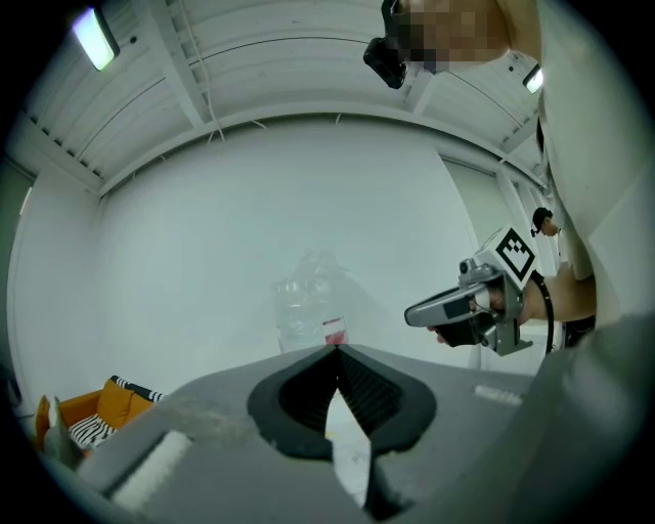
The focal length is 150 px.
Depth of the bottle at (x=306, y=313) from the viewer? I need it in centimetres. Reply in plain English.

The estimated depth of the bottle at (x=306, y=313) from the camera is 43 cm.

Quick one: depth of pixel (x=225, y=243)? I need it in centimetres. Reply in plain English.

The camera depth at pixel (x=225, y=243) is 78 cm.

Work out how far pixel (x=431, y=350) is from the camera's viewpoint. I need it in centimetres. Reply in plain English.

Pixel (x=431, y=350) has a depth from the camera of 74 cm.

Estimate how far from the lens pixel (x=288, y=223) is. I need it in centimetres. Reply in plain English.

From the lens, pixel (x=288, y=223) is about 83 cm away.

